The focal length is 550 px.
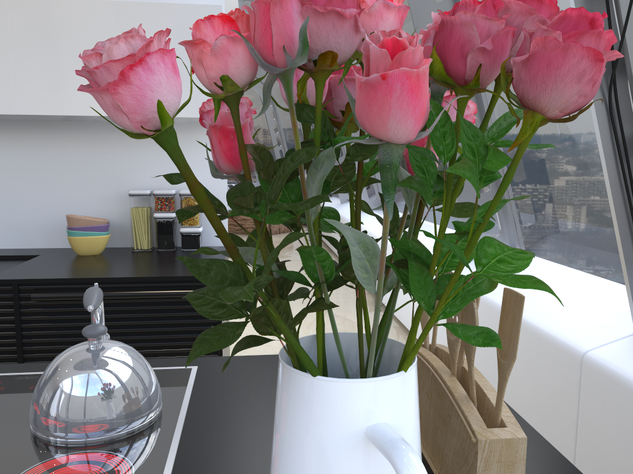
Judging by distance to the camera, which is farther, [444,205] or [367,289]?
[444,205]

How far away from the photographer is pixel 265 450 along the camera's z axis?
865mm

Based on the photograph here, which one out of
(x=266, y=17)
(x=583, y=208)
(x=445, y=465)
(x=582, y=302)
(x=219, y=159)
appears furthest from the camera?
(x=583, y=208)

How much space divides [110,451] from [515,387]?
2.07 meters

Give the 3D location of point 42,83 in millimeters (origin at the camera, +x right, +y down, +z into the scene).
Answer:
(-1240, -695, 2480)

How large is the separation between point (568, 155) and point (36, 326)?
2.49 m

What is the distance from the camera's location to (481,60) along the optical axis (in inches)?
15.2

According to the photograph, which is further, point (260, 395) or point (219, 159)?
point (260, 395)

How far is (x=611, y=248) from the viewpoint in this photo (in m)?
2.54

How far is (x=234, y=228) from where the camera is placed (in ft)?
33.9

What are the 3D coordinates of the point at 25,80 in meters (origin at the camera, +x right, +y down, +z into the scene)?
(-1.31, -0.71, 2.47)

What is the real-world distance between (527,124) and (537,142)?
280 cm

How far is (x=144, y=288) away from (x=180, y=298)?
0.49 feet

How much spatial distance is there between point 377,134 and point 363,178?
207 millimetres

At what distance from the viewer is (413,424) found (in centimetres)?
45

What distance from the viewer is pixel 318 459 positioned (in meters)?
0.43

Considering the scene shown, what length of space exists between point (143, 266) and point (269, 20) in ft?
7.16

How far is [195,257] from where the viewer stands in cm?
264

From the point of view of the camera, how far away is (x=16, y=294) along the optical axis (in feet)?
6.99

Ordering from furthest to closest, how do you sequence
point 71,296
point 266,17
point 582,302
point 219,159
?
point 582,302 > point 71,296 > point 219,159 > point 266,17

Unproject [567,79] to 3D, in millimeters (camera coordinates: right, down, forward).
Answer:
(148, -93, 323)

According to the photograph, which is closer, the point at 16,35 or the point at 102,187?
the point at 16,35

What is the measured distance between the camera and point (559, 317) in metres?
2.32
